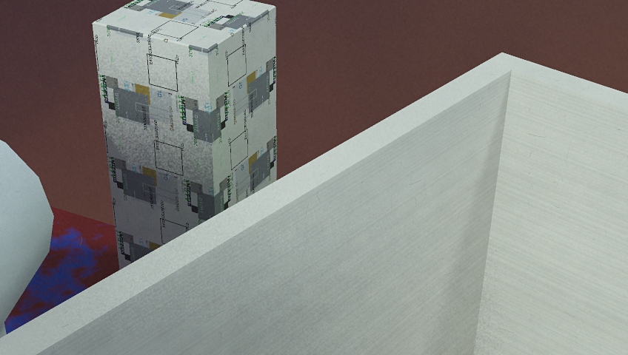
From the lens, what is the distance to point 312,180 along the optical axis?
33.4cm

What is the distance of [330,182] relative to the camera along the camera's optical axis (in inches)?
13.26

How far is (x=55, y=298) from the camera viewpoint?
24.61 inches

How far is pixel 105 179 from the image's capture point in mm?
2168

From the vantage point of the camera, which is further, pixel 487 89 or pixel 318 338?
pixel 487 89

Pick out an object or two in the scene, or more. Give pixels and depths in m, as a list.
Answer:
- box (184, 113): 0.513 m

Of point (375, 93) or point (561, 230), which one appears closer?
point (561, 230)

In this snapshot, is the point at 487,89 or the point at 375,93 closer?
the point at 487,89

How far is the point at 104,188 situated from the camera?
2.134m

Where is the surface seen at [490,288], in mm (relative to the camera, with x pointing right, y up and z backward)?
(85, -54, -471)

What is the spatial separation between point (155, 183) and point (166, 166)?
0.053ft

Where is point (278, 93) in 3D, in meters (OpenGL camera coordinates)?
(-0.092, 0.219, -2.542)

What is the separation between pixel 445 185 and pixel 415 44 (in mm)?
2466

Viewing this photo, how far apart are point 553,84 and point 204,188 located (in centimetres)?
21.0

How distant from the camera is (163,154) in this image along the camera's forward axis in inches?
21.07

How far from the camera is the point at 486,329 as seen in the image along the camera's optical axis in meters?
0.483

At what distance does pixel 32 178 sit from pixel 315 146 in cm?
187.3

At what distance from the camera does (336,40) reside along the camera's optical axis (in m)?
2.841
